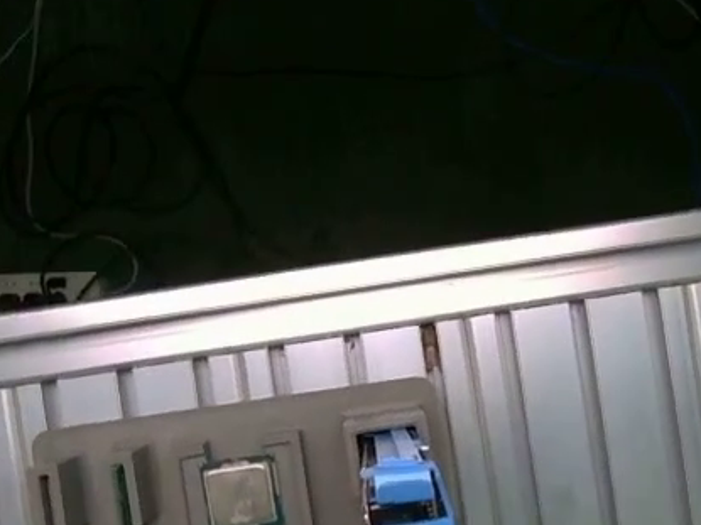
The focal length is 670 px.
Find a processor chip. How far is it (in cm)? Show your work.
Pixel: (242, 490)
Endpoints: (207, 501), (276, 491)
Apparent size = √((276 − 207)² + (501 − 491)²) = 70 px
Actual size ≈ 3.4 cm
Depth = focal length × actual size / apparent size = 670 × 3.4 / 70 = 32.5 cm
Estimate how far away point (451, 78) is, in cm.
118.2
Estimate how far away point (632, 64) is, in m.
1.190
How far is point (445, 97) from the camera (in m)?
1.182
